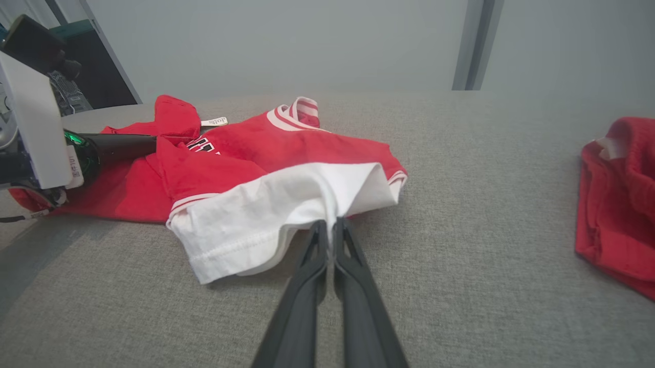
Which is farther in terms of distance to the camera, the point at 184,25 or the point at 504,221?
the point at 184,25

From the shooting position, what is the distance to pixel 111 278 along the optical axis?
0.169m

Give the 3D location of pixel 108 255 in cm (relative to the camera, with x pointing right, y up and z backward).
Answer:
(-16.1, -5.3, -18.2)

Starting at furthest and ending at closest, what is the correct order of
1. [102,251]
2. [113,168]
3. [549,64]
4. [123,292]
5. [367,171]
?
[549,64]
[113,168]
[102,251]
[123,292]
[367,171]

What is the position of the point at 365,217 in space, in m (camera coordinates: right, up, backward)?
(0.028, -0.025, -0.182)

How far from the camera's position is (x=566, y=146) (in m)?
0.234

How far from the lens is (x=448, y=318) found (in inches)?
5.14

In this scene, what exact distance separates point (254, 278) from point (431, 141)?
20.4 centimetres

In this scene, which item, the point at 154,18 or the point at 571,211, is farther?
the point at 154,18

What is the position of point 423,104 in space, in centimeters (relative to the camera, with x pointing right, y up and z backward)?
(12.7, 10.3, -32.7)

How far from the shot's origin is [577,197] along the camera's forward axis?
0.183 m

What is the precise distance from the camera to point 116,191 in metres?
0.213

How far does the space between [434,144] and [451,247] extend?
4.74 inches

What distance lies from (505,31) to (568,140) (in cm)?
43.6

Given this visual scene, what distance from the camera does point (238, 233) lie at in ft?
0.435

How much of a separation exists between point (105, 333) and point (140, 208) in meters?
0.090

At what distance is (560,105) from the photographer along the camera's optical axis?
12.08 inches

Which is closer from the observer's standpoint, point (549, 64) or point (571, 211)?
point (571, 211)

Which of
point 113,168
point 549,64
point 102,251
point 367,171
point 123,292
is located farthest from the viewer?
point 549,64

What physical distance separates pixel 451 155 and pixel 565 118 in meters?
0.172

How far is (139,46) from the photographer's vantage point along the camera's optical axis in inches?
25.44

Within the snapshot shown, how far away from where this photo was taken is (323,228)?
94 millimetres

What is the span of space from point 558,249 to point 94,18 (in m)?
0.985
